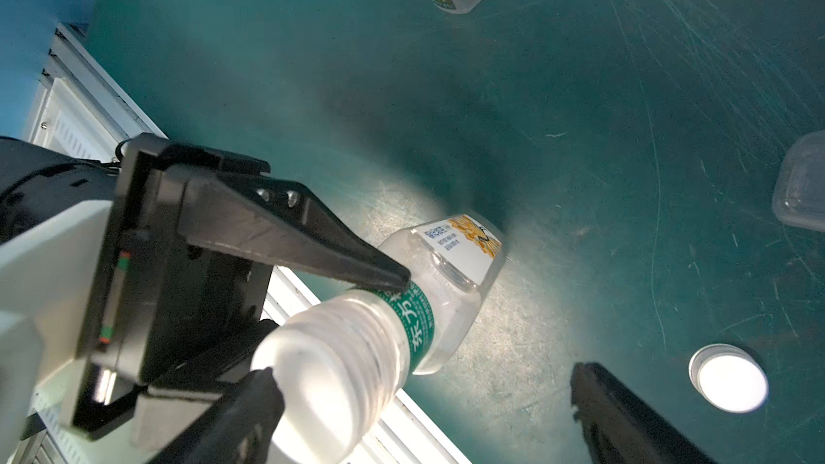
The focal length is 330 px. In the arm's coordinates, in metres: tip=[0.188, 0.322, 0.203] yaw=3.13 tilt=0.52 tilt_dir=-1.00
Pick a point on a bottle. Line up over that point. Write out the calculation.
Bottle: pixel (343, 353)
Going straight down, the gripper lands at: (465, 307)
Gap right in the image ≈ -0.022 m
Gap up in the image ≈ 0.011 m (as if seen from straight overhead; perspective puts the point's pixel below the landing spot)
Image right, in the arm's axes = (cos(yaw), sin(yaw)) = (cos(3.13), sin(3.13)) = (-1.000, 0.012)
Image up, in the arm's axes = (-sin(yaw), cos(yaw)) = (-0.012, -1.000)
Move = gap right × image right + gap up × image up = -0.022 × (-1.000, 0.012) + 0.011 × (-0.012, -1.000) = (0.022, -0.011) m
New position = tip + move = (0.188, 0.322) + (0.022, -0.011) = (0.210, 0.311) m
Distance to move = √(0.022² + (-0.011)²) = 0.025 m
Lined up before moving (within 0.02 m)? 0.025 ≥ 0.02, so no
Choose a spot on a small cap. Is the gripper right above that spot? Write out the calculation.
Small cap: pixel (727, 376)
Going straight down, the gripper lands at: (465, 307)
Gap right in the image ≈ 0.163 m
Gap up in the image ≈ -0.065 m
Image right, in the arm's axes = (cos(yaw), sin(yaw)) = (cos(3.13), sin(3.13)) = (-1.000, 0.012)
Image up, in the arm's axes = (-sin(yaw), cos(yaw)) = (-0.012, -1.000)
Move = gap right × image right + gap up × image up = 0.163 × (-1.000, 0.012) + (-0.065) × (-0.012, -1.000) = (-0.162, 0.067) m
New position = tip + move = (0.188, 0.322) + (-0.162, 0.067) = (0.026, 0.389) m
Distance to move = √((-0.162)² + 0.067²) = 0.175 m
Lined up (within 0.02 m)? 0.175 ≥ 0.02, so no
